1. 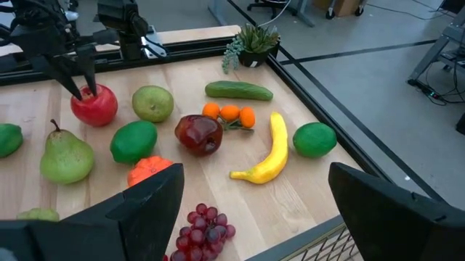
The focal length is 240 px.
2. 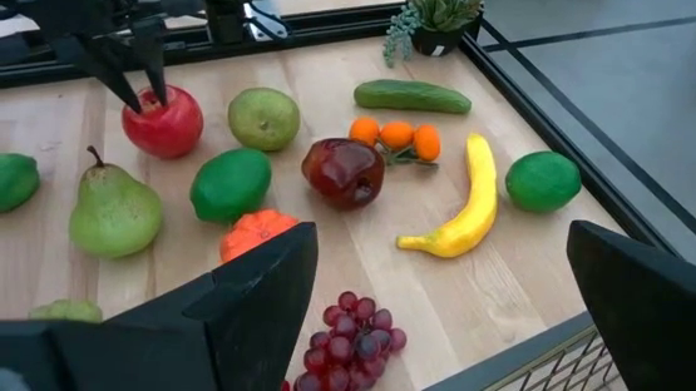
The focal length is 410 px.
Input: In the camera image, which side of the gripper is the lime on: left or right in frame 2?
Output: Right.
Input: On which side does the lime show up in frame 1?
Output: Right.
